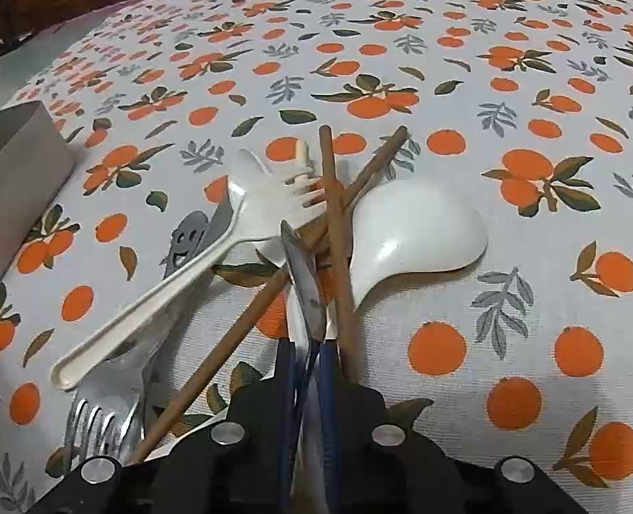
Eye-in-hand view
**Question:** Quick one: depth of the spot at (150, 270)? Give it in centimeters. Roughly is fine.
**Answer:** 18

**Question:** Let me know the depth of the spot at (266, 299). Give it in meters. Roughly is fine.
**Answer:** 0.15

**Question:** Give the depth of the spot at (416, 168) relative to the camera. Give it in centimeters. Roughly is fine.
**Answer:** 20

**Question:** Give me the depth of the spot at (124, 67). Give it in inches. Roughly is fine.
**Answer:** 14

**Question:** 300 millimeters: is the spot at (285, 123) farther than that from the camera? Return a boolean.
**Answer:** False

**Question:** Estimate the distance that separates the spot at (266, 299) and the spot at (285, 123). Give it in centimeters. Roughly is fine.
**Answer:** 13

